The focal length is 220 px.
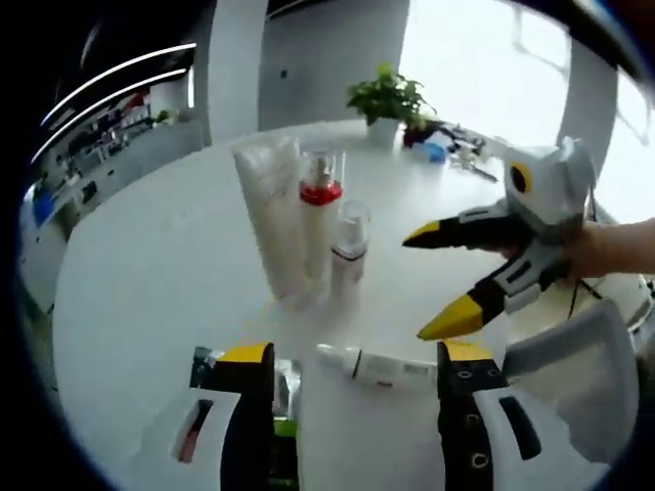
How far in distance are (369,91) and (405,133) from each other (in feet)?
0.863

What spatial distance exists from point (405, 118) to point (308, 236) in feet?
2.740

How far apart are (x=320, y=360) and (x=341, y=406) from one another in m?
0.053

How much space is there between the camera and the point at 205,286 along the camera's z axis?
24.3 cm

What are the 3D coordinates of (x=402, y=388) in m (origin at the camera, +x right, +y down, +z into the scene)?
(0.051, 0.130, 0.174)

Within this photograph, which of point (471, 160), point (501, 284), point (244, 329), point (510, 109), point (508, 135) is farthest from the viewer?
point (508, 135)

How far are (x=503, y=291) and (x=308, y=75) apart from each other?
3050 millimetres

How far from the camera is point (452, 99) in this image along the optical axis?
5.082ft

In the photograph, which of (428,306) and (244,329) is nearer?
(244,329)

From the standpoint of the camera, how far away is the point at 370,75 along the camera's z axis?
1787mm

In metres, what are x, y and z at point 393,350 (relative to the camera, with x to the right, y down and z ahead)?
(0.047, 0.106, 0.213)

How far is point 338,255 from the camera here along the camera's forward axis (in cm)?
19.9

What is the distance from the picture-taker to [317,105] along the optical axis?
2294 millimetres

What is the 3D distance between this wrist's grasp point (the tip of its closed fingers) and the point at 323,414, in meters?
0.105

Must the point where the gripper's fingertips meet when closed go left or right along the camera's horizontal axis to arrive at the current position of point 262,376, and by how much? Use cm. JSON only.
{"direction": "left", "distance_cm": 3.4}

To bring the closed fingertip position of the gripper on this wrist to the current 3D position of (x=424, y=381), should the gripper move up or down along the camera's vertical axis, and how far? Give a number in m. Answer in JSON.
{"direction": "down", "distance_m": 0.067}

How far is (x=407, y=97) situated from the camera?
2.369ft

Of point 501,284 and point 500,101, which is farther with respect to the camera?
point 500,101

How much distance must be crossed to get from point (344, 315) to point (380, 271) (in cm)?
8.7

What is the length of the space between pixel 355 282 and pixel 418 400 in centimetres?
14.0

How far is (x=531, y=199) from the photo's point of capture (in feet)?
0.390

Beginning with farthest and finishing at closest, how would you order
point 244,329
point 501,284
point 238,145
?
point 238,145 → point 244,329 → point 501,284

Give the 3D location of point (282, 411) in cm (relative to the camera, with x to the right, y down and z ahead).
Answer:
(-6.0, 14.5, 15.1)

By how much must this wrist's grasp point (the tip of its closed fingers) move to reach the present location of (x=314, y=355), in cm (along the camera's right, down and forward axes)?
(-3.3, 5.5, 7.8)

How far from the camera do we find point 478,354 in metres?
0.082

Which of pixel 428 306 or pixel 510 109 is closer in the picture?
pixel 428 306

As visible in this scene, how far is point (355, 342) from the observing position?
0.218 meters
